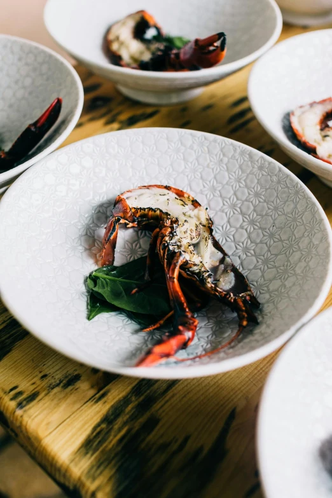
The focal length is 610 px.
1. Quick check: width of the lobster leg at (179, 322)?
0.014 m
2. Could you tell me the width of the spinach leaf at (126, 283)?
0.039 m
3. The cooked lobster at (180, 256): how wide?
0.069 m
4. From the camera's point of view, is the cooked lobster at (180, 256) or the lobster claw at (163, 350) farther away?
the cooked lobster
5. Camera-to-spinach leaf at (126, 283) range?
0.452 m
